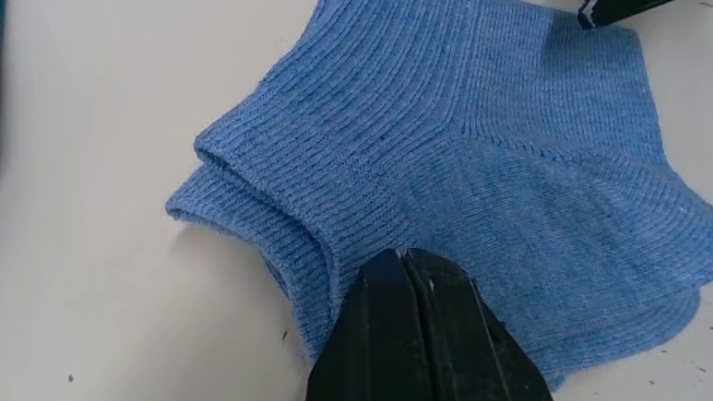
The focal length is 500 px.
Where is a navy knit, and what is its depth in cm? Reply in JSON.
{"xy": [448, 117], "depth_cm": 11.4}
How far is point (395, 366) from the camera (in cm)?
6.1
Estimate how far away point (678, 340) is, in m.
0.10
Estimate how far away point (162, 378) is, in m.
0.10
